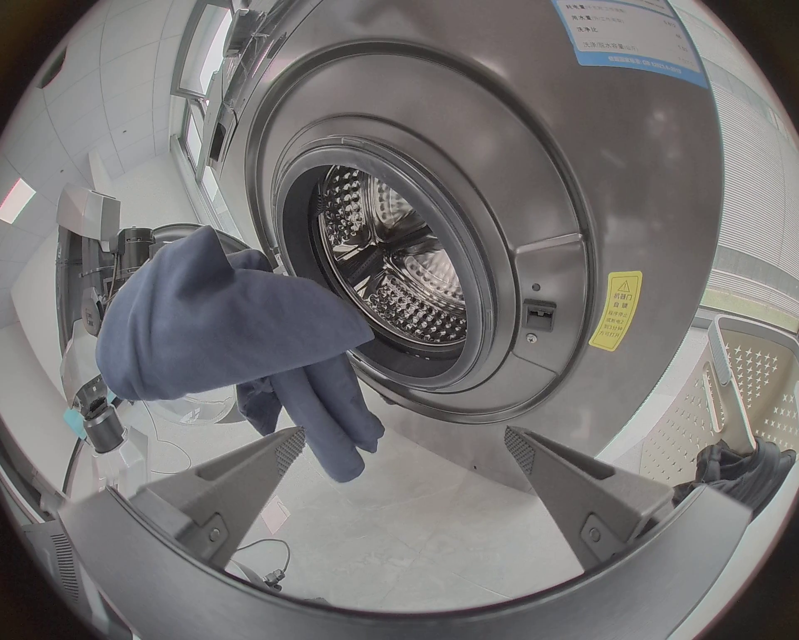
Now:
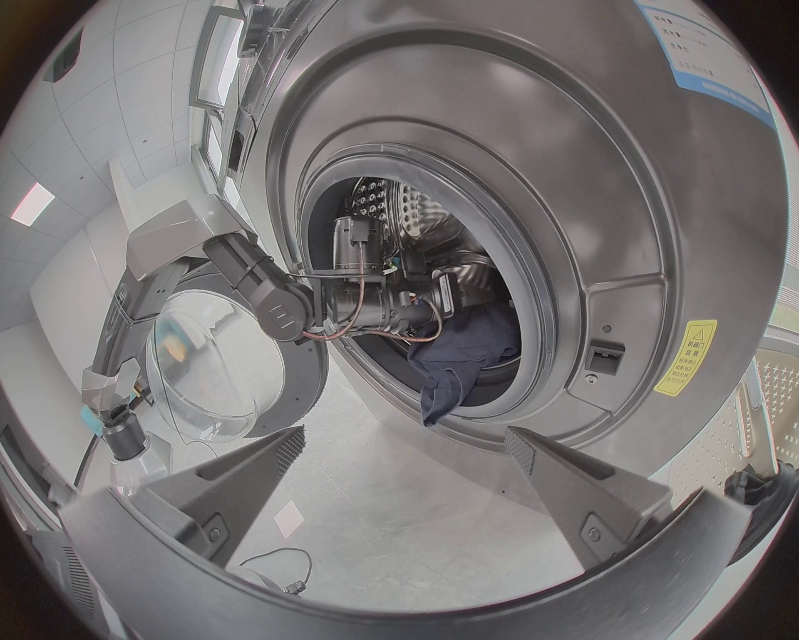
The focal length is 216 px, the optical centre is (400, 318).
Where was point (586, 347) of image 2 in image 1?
[522, 306]
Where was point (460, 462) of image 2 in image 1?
[432, 439]
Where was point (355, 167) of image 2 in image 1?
[321, 157]
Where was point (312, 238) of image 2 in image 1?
[286, 224]
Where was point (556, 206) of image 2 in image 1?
[480, 182]
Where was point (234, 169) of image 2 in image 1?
[215, 159]
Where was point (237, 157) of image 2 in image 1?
[218, 147]
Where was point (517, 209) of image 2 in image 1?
[450, 187]
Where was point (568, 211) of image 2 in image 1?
[490, 185]
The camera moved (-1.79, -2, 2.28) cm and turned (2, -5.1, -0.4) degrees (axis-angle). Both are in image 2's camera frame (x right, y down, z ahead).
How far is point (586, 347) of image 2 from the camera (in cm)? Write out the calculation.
Match in image 1: (522, 306)
Lens distortion: too large to triangulate
Depth by eye ≈ 10.5 cm
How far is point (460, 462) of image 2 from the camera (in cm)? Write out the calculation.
Match in image 1: (432, 439)
Lens distortion: too large to triangulate
Depth by eye ≈ 37.3 cm
